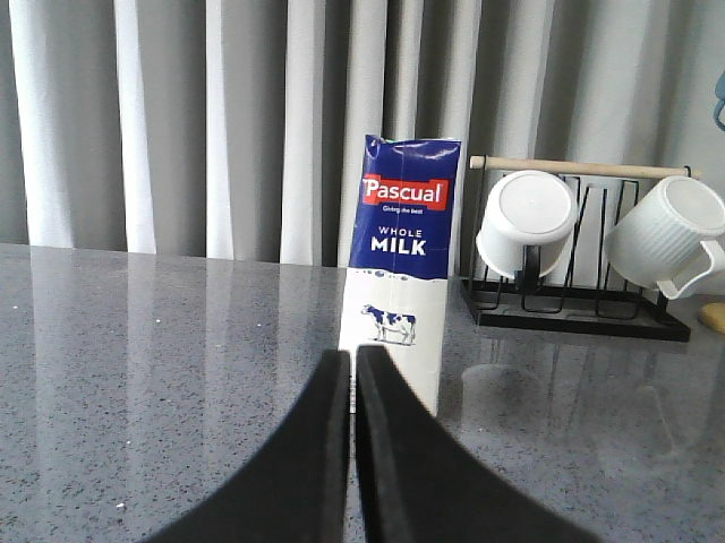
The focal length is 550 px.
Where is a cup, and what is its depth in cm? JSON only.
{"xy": [529, 217], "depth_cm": 55.2}
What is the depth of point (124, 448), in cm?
35.2
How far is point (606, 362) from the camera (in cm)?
53.5
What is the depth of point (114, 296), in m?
0.623
